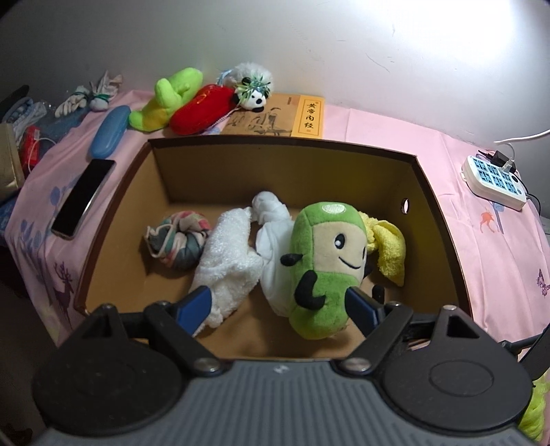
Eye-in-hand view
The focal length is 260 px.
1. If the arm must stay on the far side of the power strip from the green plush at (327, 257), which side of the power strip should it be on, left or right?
Right
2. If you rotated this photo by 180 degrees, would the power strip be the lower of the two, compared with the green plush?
Yes
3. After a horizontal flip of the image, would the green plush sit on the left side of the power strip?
No
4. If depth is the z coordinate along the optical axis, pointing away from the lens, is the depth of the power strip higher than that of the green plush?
Yes
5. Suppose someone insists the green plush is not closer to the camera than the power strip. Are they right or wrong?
Wrong
